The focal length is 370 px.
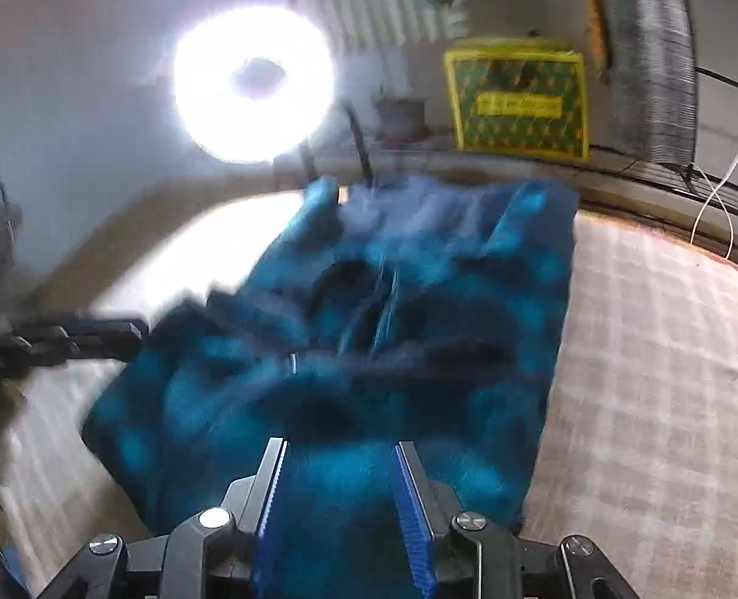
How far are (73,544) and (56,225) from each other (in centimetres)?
240.6

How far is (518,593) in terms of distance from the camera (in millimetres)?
49

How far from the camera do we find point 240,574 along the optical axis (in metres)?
0.055

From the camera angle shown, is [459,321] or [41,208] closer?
[459,321]

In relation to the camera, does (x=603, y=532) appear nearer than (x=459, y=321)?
Yes

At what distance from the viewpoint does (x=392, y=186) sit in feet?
1.557

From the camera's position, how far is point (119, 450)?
19.1cm

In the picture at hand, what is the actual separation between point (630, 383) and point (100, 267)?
203.4 cm

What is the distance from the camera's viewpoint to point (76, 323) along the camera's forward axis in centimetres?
15.9

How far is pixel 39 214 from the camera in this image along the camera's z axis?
62.50 inches

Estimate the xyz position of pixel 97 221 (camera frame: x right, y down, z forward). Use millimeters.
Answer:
(-1741, -580, 1952)

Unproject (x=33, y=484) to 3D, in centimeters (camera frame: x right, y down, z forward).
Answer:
(-32.3, 16.8, 21.7)

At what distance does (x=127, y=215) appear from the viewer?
80.89 inches

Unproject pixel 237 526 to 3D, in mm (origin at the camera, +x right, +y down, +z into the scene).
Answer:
(-29, 50, 68)

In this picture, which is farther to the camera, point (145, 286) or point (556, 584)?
point (145, 286)

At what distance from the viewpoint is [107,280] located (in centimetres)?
138.3

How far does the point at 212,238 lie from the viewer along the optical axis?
0.524m

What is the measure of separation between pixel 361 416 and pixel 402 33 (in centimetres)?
102.4

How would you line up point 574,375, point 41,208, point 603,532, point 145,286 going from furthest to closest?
point 41,208, point 145,286, point 574,375, point 603,532

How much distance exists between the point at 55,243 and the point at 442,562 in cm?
263.3

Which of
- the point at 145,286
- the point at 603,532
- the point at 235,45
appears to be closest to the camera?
the point at 603,532

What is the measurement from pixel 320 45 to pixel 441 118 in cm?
48.4

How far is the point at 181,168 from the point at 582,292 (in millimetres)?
2593
